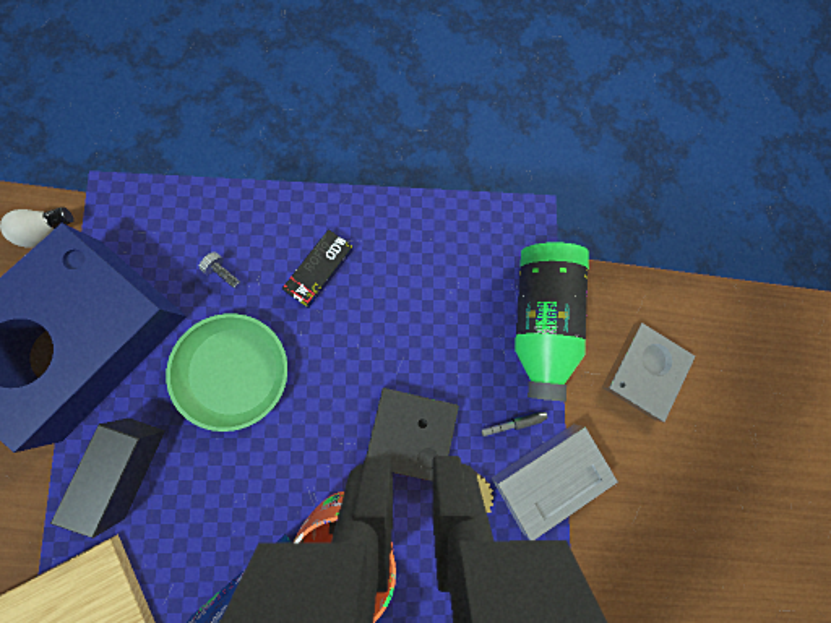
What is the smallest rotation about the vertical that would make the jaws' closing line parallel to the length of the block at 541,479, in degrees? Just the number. 29
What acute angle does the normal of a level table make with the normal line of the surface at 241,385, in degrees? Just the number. 0
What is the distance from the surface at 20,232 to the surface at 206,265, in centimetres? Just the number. 13.7
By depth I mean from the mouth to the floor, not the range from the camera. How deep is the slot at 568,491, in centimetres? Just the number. 0.5
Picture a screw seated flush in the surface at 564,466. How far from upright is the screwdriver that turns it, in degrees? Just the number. 0
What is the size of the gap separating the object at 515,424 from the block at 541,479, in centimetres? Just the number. 1.8
